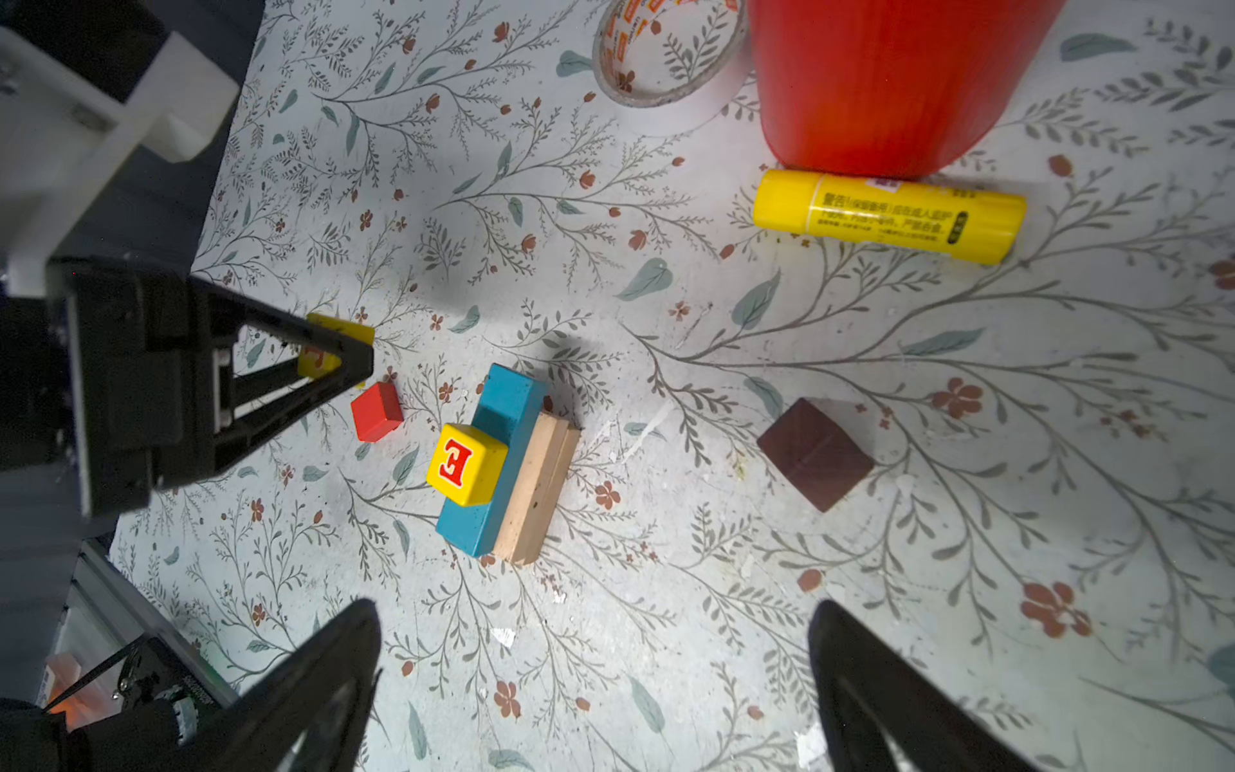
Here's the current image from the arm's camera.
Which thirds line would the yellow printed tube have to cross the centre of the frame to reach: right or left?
left
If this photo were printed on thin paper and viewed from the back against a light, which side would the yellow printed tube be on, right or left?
left
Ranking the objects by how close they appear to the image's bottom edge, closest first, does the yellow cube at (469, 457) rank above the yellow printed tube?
yes
